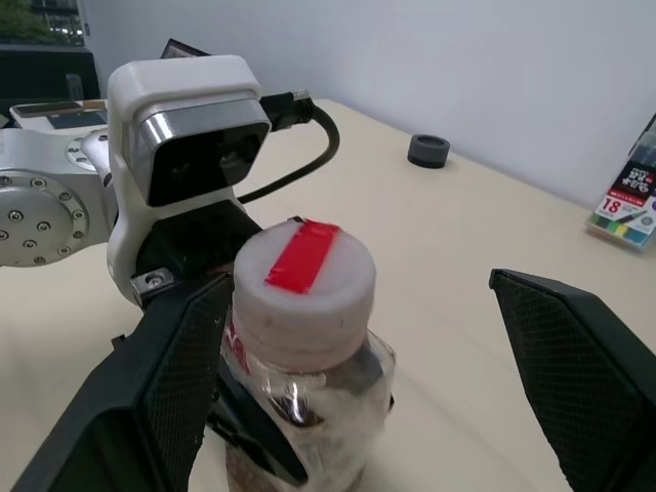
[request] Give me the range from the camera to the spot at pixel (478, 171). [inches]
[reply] 27.3 inches
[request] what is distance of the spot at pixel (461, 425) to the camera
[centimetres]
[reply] 27.6 centimetres
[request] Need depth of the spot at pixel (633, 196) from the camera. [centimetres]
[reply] 51.1 centimetres
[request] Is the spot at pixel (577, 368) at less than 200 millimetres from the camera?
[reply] yes
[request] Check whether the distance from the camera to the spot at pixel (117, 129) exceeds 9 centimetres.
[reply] yes
